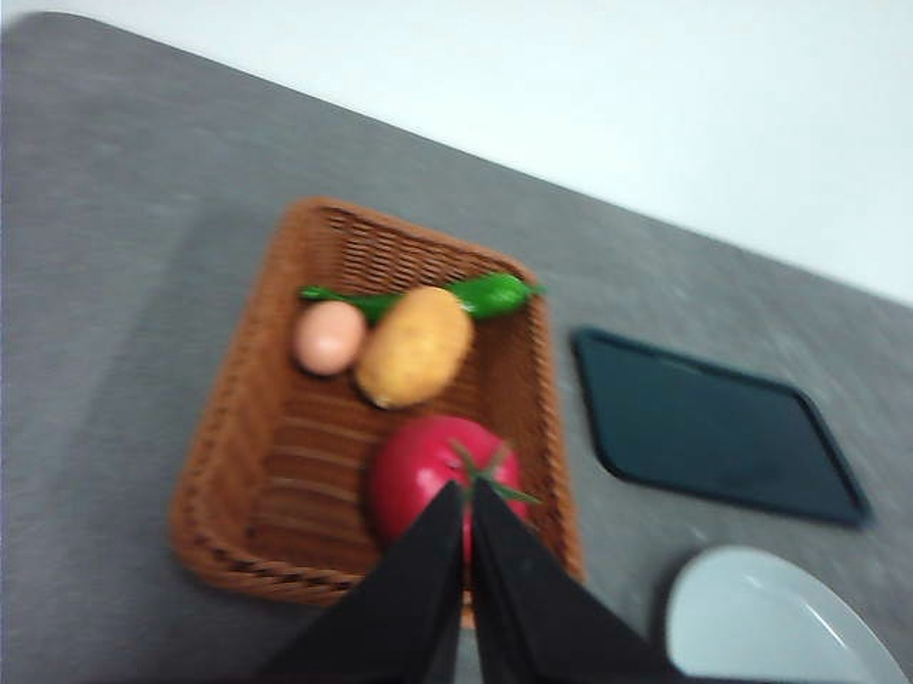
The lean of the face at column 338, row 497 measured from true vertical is 89 degrees.
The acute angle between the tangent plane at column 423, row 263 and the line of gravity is 16 degrees.
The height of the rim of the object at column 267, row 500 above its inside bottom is 2 inches.
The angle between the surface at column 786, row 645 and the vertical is 88 degrees.
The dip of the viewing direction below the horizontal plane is 39 degrees.
